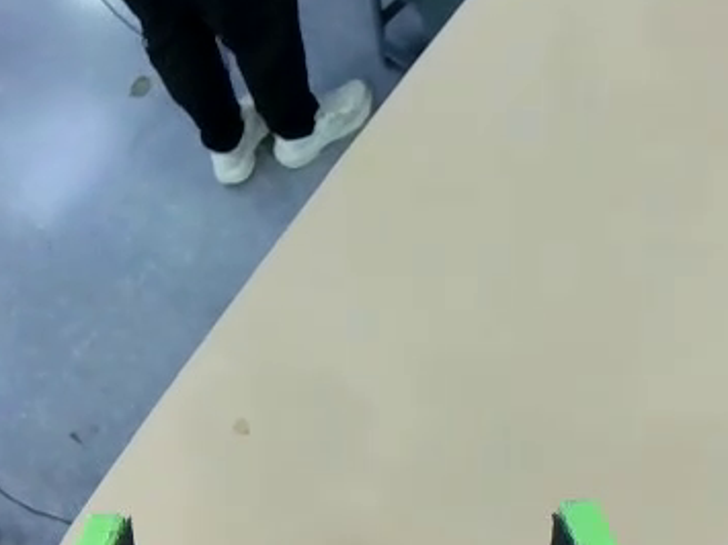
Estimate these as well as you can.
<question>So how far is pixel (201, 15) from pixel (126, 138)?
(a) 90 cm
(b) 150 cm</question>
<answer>a</answer>
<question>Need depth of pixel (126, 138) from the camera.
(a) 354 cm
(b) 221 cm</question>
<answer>b</answer>
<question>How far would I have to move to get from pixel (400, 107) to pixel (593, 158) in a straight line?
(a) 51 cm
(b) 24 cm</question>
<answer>b</answer>
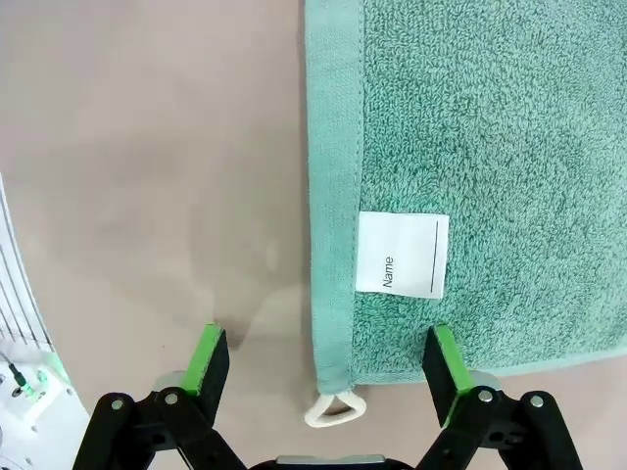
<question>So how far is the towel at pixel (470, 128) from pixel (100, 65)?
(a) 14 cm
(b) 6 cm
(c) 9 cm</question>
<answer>a</answer>
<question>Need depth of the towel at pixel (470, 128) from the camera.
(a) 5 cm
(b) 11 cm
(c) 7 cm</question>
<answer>b</answer>
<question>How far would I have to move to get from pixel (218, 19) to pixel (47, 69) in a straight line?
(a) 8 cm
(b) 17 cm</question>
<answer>a</answer>
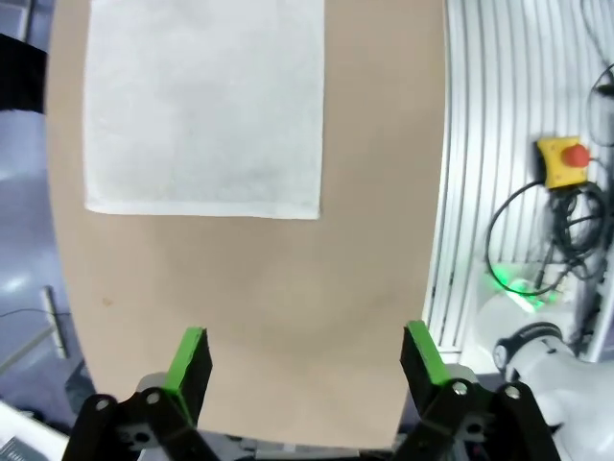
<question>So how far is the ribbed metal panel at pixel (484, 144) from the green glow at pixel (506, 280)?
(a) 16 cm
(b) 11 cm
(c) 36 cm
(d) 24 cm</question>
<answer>d</answer>
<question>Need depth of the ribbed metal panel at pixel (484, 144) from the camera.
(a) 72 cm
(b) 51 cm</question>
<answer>b</answer>
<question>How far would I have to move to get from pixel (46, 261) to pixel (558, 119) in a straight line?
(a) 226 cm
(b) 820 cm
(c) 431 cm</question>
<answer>a</answer>
